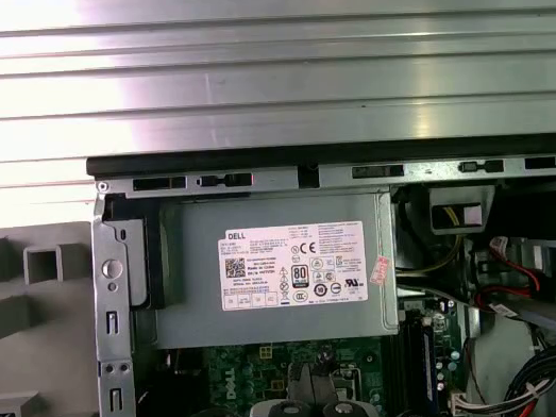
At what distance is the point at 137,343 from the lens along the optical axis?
21.7 centimetres

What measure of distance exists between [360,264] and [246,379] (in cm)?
19.3

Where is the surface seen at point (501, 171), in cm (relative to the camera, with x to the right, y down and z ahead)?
(11.7, -1.9, 21.7)

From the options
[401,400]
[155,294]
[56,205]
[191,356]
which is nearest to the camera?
[155,294]

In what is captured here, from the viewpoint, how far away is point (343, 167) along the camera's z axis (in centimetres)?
21.6

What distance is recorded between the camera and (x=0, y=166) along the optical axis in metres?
0.382

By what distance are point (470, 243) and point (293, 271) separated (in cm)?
21.8

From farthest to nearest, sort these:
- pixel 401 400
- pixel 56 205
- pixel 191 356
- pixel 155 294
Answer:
pixel 56 205 → pixel 401 400 → pixel 191 356 → pixel 155 294

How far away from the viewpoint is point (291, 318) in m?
0.223

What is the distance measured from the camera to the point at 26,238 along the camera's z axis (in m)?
0.374

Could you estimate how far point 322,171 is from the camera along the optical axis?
0.709ft

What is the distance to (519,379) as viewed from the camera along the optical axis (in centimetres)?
31.9

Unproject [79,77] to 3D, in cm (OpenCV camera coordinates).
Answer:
(-18.2, -12.0, 38.7)

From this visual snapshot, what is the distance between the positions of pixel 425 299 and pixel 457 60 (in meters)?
0.223

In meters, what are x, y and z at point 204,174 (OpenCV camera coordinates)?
(-0.037, -0.017, 0.216)

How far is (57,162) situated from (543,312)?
406 millimetres

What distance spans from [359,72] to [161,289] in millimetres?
278

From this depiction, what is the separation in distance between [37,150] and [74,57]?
0.299ft

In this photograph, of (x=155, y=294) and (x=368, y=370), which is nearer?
(x=155, y=294)

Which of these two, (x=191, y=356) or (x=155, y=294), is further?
(x=191, y=356)

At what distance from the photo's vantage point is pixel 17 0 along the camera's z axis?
390 millimetres

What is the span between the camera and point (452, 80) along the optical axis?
390mm

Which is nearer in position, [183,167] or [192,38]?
[183,167]
